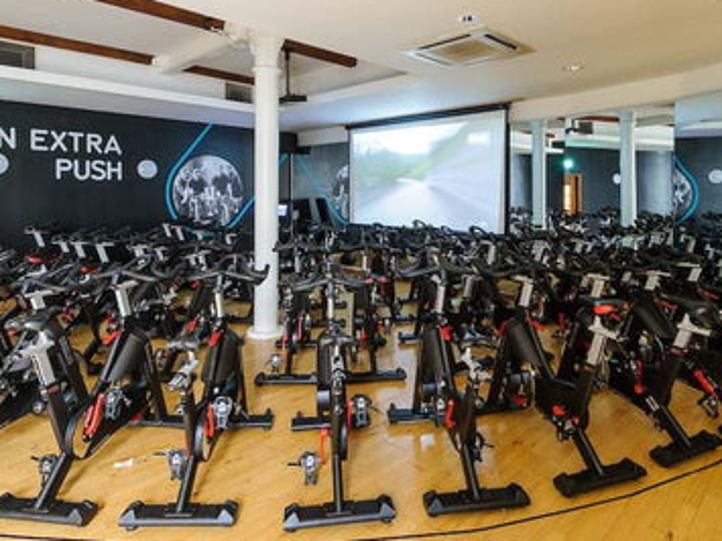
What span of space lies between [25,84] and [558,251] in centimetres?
631

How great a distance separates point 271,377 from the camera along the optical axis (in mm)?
3723

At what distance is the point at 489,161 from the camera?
6.90 metres

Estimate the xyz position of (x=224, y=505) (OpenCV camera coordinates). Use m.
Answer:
(-0.59, 1.00, 2.22)

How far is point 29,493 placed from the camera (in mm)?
2405

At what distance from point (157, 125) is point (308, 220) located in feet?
9.99

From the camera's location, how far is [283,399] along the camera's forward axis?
3456 mm

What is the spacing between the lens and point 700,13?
329 centimetres

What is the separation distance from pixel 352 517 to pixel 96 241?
5.14 meters

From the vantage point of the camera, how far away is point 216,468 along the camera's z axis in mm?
2600

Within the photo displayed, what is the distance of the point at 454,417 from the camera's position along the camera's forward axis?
95.5 inches

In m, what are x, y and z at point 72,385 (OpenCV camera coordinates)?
(-1.55, 0.61, 2.72)

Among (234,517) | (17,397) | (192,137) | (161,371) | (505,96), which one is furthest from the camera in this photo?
(192,137)

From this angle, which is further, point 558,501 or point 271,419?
point 271,419

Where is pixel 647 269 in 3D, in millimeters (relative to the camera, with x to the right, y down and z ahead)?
(2229, -20, 3834)

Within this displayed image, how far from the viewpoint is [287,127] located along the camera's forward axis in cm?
939

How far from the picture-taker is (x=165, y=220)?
825cm

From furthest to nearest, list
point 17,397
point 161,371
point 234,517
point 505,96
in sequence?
point 505,96
point 161,371
point 17,397
point 234,517

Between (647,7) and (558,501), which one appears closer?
(558,501)

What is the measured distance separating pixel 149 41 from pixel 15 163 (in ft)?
9.60

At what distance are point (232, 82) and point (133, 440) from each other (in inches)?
218

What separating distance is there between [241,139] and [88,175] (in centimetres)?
262

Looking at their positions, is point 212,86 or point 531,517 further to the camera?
point 212,86
